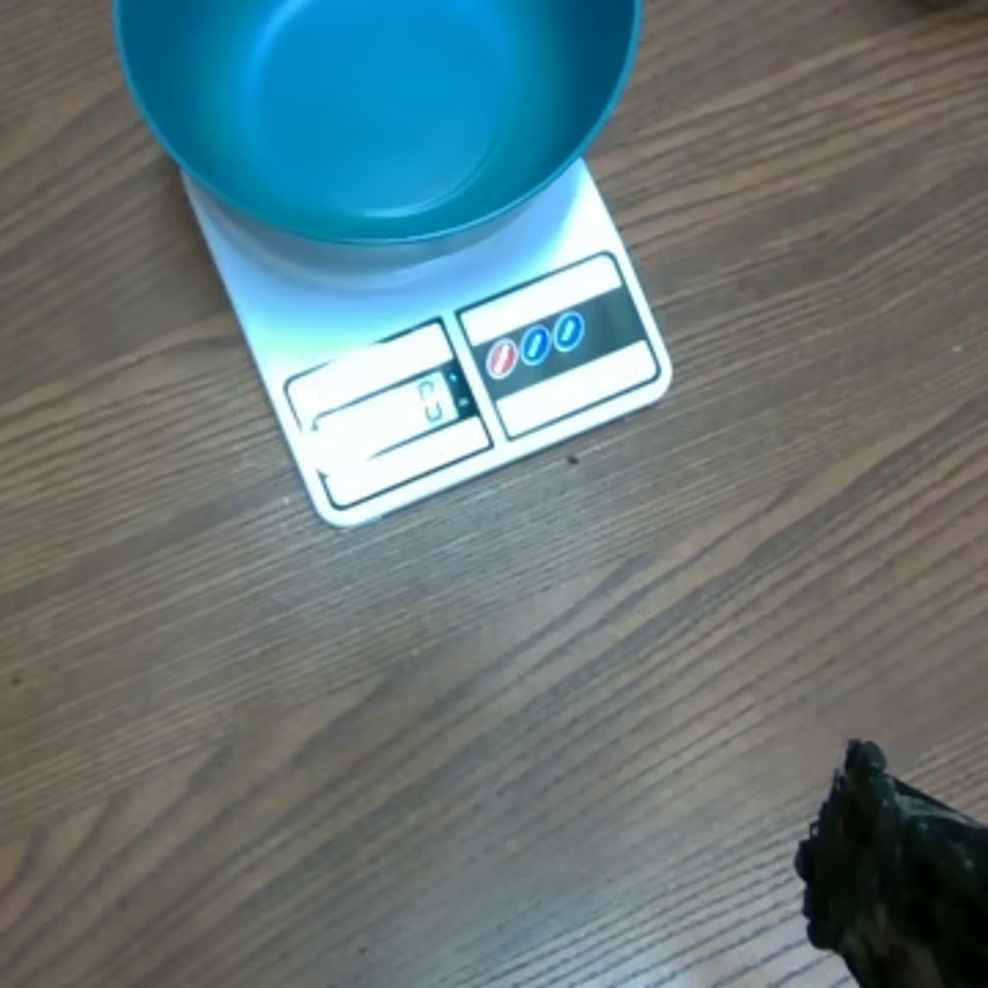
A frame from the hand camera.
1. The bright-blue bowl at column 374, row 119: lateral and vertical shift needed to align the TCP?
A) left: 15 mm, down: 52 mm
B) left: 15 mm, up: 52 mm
B
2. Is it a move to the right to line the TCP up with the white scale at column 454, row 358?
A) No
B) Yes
B
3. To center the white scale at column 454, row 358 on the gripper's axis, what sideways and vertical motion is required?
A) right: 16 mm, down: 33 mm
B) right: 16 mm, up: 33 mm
A
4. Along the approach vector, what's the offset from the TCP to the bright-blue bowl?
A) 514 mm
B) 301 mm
B
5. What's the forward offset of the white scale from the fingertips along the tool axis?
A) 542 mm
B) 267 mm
B
